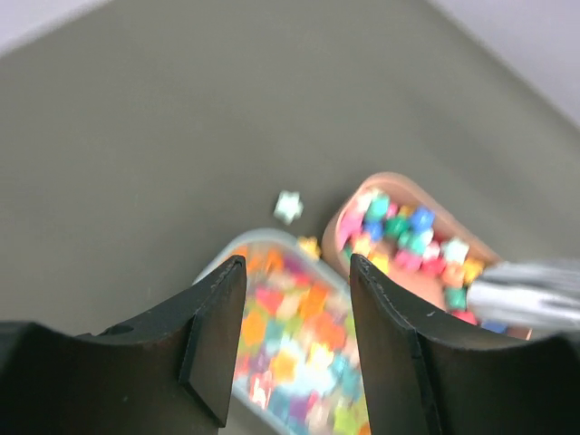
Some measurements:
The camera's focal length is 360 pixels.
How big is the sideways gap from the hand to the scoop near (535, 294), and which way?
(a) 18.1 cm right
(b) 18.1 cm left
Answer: a
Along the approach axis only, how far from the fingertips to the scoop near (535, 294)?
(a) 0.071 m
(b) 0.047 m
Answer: b
